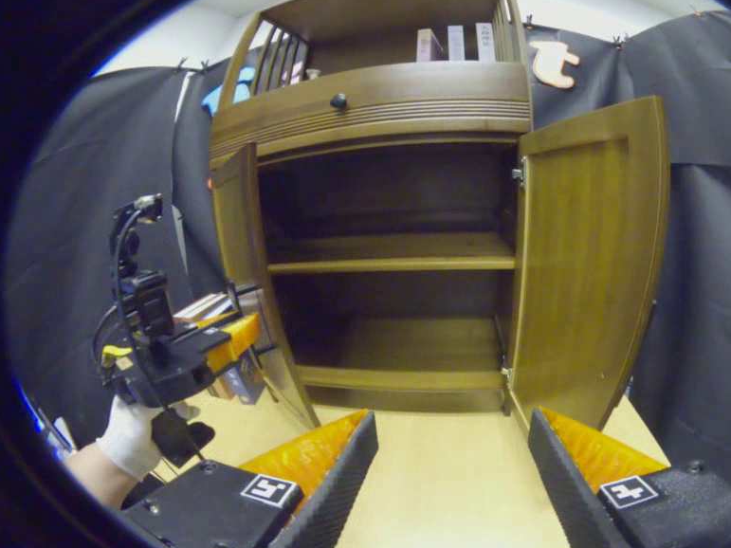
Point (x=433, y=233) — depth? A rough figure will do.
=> I'd say 64 centimeters.
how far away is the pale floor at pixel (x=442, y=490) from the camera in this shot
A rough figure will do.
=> I'd estimate 38 centimeters.
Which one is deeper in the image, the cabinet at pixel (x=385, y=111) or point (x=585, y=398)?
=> The cabinet at pixel (x=385, y=111) is deeper.
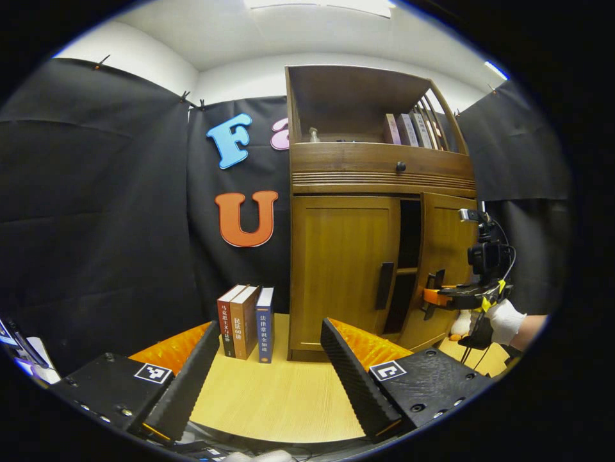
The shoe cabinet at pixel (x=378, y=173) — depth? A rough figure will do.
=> I'd say 46 centimeters.
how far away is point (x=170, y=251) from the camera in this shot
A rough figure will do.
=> I'd estimate 70 centimeters.
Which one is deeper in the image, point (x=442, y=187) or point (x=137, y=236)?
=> Point (x=137, y=236) is deeper.
